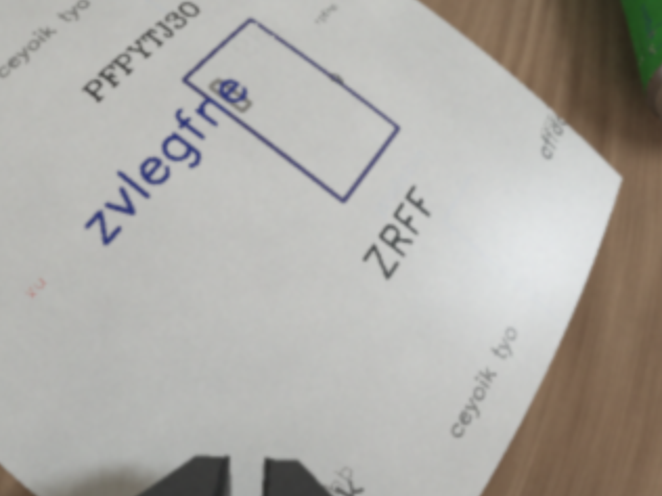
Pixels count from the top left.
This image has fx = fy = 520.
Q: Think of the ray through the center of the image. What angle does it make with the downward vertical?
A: 22°
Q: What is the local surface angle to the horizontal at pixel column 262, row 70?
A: 0°
